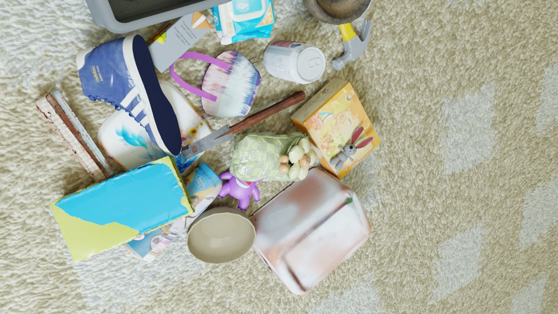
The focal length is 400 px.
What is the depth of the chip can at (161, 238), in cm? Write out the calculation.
Edges: (215, 173), (136, 258)
True span across the view ≈ 24.0 cm
Apparent span = sqrt((215 - 136)^2 + (258 - 173)^2) = 116 px
Depth = focal length * true span / apparent span = 400 * 24.0 / 116 = 82.8 cm
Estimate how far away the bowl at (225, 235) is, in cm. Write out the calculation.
Edges: (187, 234), (255, 234)
True span across the view ≈ 15.1 cm
Apparent span = 255 - 187 = 68 px
Depth = focal length * true span / apparent span = 400 * 15.1 / 68 = 88.8 cm
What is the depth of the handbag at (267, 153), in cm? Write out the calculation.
Edges: (231, 157), (317, 156)
True span across the view ≈ 18.1 cm
Apparent span = sqrt((317 - 231)^2 + (157 - 156)^2) = 86 px
Depth = focal length * true span / apparent span = 400 * 18.1 / 86 = 84.2 cm
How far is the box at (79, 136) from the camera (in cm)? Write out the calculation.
Edges: (44, 95), (104, 180)
True span across the view ≈ 18.5 cm
Apparent span = sqrt((104 - 44)^2 + (180 - 95)^2) = 104 px
Depth = focal length * true span / apparent span = 400 * 18.5 / 104 = 71.2 cm
